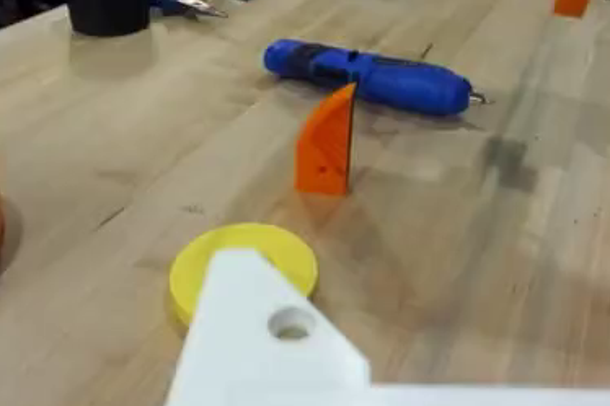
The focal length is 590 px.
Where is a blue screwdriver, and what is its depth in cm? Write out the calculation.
Location: (410, 85)
Edges: (264, 56), (483, 100)
Span in pixels = sqrt((483 - 264)^2 + (100 - 56)^2) = 223 px
Physical span ≈ 22.4 cm
Depth = focal length * physical span / span in pixels = 590 * 22.4 / 223 = 59.3 cm
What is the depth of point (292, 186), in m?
0.462
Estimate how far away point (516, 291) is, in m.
0.392
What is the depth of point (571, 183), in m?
0.498
